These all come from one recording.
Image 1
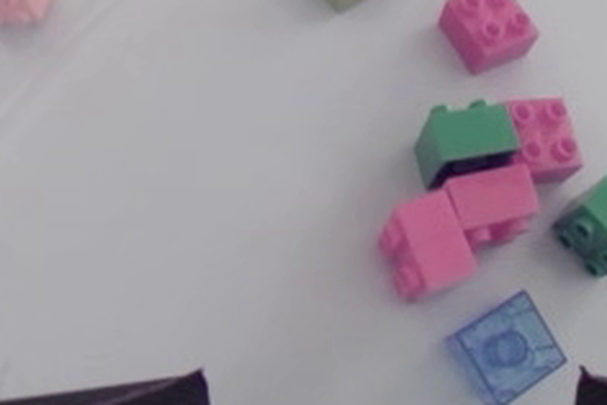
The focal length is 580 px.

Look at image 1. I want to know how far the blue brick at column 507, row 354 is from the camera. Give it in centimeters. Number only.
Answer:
20.0
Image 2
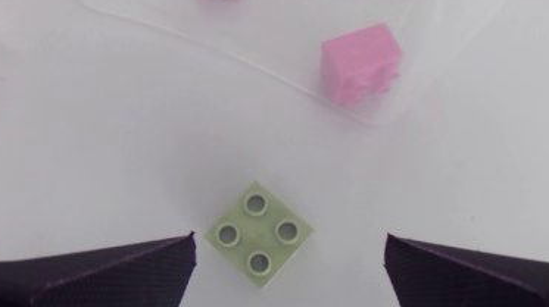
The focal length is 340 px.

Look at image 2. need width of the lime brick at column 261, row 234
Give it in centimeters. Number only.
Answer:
3.1
